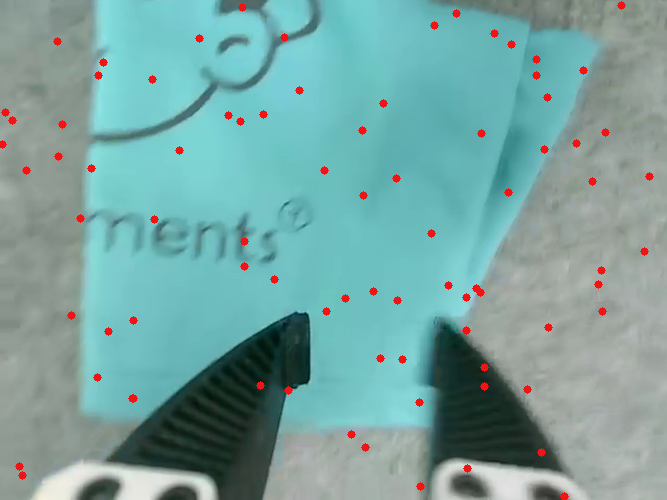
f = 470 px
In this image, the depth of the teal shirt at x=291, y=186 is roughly 182 mm.
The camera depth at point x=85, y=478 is 73 mm.
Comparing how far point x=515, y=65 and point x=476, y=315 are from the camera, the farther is point x=476, y=315.
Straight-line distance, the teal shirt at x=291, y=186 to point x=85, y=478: 126 mm.
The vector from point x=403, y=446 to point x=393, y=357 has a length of 49 mm.
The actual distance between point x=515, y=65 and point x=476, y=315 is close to 105 mm.
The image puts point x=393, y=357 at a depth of 207 mm.
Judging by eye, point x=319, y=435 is 217 mm from the camera.
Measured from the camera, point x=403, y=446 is 224 mm away.
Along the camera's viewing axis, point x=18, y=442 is 200 mm out.
